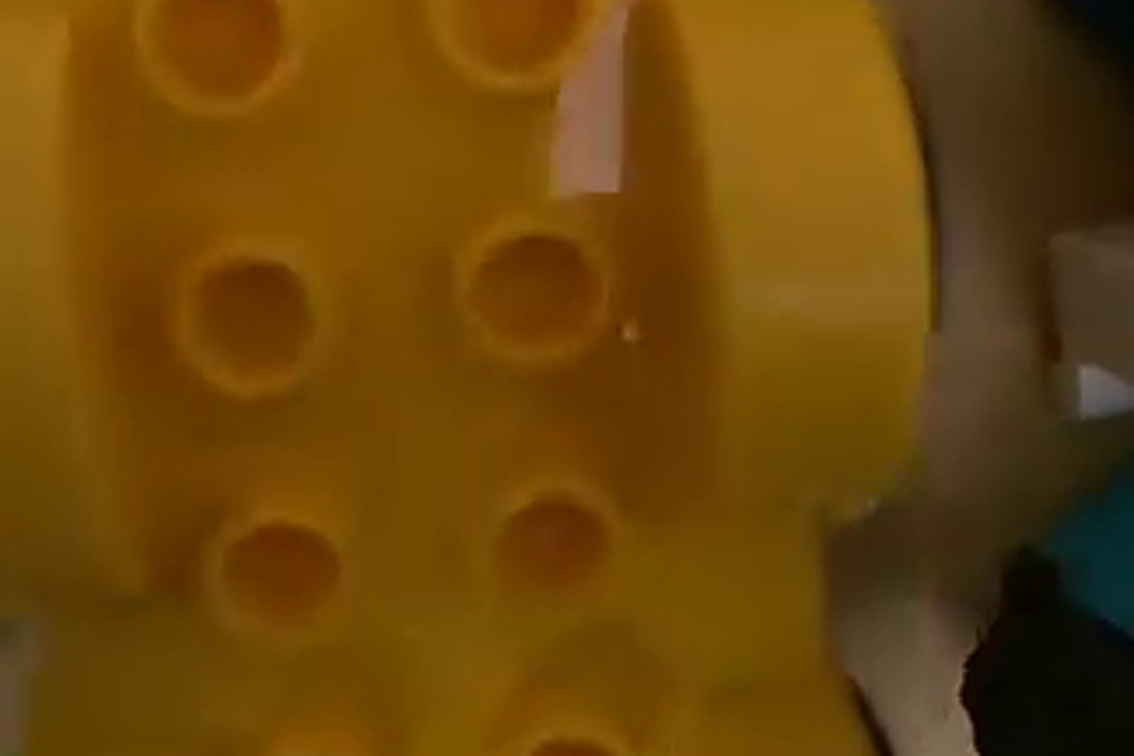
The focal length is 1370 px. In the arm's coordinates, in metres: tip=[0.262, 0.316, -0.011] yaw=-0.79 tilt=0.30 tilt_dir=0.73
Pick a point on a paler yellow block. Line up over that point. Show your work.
Paler yellow block: at (390, 278)
Where the gripper would land: (400, 673)
Gap right in the image ≈ 0.000 m
Gap up in the image ≈ 0.031 m
Image right, in the arm's axes = (cos(yaw), sin(yaw)) = (cos(-0.79), sin(-0.79)) = (0.704, -0.710)
Image up, in the arm's axes = (-sin(yaw), cos(yaw)) = (0.710, 0.704)
Move = gap right * image right + gap up * image up = 0.000 * (0.704, -0.710) + 0.031 * (0.710, 0.704) = (0.022, 0.022) m
Goal = tip + move = (0.262, 0.316) + (0.022, 0.022) = (0.284, 0.338) m
Distance to move = sqrt(0.022^2 + 0.022^2) = 0.031 m
Lined up before moving (within 0.02 m)? 0.031 >= 0.02, so no
